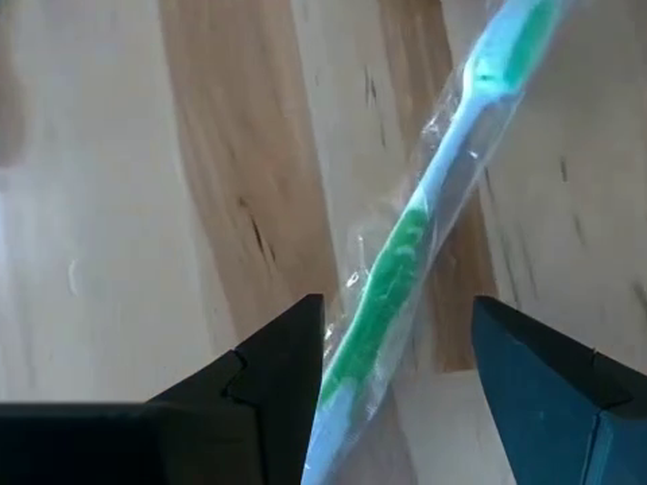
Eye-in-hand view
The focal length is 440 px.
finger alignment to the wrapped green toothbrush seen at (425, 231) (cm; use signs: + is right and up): (0.9, 1.7)
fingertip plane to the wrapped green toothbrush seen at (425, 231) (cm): 2.1
